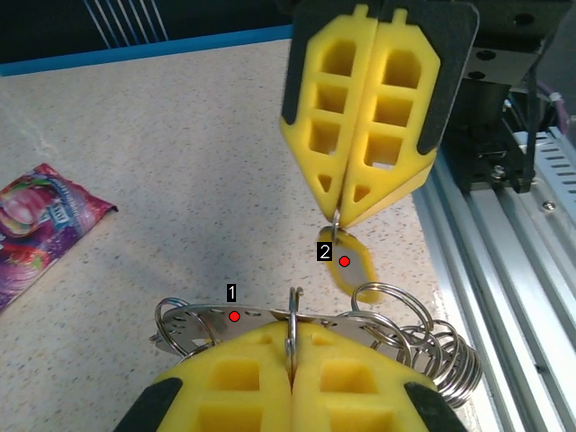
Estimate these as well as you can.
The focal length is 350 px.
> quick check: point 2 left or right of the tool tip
Right for point 2.
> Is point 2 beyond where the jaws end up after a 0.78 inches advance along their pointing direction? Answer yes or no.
yes
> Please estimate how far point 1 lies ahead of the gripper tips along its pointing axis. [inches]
0.4 inches.
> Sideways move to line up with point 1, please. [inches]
It comes to 0.7 inches to the left.
